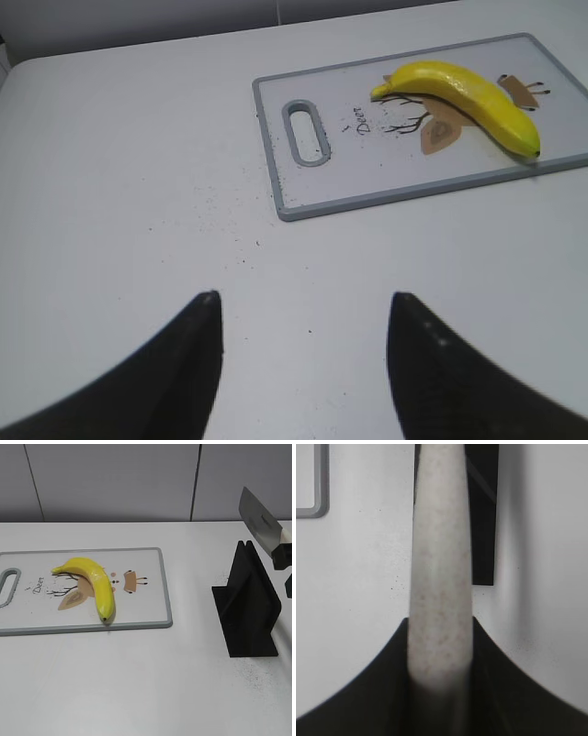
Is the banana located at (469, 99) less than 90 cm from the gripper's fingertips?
Yes.
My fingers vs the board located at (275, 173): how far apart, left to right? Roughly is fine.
Left: 3 cm.
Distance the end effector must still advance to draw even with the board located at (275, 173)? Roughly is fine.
35 cm.
